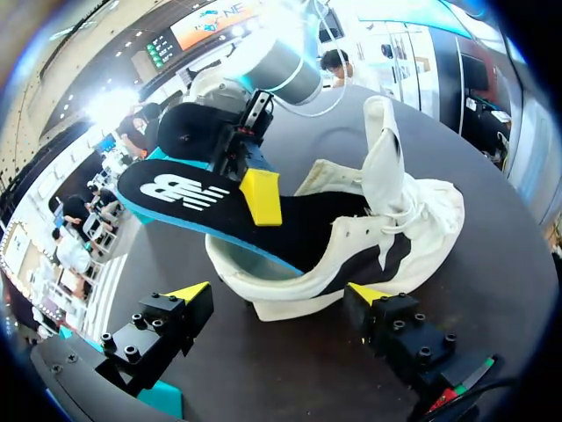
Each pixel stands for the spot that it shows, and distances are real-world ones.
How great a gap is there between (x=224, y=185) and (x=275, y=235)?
0.172ft

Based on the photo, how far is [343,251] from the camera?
0.407 feet

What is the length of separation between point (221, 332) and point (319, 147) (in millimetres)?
405

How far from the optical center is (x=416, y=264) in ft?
0.461

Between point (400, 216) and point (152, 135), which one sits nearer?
point (400, 216)

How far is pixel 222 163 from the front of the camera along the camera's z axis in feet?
0.578

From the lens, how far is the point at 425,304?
133mm

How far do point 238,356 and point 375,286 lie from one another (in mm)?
170

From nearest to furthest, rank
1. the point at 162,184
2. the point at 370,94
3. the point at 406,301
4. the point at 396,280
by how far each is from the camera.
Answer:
the point at 406,301 < the point at 162,184 < the point at 396,280 < the point at 370,94

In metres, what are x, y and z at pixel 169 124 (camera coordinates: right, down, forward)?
(-0.105, -0.087, 0.139)

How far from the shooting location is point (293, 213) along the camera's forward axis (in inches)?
5.79

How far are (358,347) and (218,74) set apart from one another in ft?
1.255

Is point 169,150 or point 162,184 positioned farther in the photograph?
point 169,150

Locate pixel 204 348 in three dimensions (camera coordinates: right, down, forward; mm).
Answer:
(-99, 175, 184)

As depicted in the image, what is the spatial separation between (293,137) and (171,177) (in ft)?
1.419

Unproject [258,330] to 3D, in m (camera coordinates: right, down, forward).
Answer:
(-0.024, 0.133, 0.185)

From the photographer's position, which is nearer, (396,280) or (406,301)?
(406,301)

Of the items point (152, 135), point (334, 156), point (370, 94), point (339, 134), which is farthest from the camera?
point (152, 135)

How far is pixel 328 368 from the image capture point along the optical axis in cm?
13.2

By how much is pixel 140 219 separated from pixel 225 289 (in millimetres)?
432

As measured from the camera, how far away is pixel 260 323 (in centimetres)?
19.0

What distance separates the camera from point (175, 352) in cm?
5.2

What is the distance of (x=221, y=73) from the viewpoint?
20.3 centimetres
